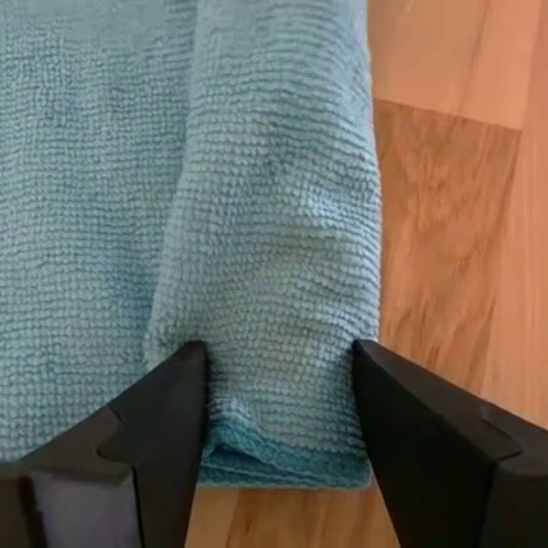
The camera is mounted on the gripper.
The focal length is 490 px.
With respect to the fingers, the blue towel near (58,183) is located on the left.
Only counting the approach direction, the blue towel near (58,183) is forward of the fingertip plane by 0.9 in.
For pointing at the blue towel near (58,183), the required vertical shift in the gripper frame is up.
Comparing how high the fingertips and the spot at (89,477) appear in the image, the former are higher.
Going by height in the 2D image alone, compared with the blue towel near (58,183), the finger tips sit lower.
